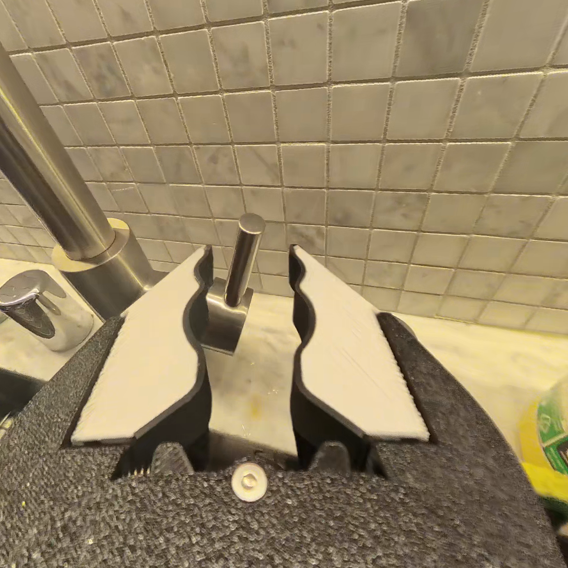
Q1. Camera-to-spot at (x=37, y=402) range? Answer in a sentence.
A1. It's about 6.3 cm away.

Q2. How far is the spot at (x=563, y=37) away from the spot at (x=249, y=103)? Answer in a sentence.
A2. My estimate is 12.6 cm.

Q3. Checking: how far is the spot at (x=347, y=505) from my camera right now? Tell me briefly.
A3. Roughly 5.1 cm.

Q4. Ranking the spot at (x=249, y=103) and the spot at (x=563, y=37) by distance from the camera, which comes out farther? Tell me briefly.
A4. Farther: the spot at (x=249, y=103)

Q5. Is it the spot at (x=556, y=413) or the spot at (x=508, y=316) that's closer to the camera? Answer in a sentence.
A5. I'd say the spot at (x=556, y=413).

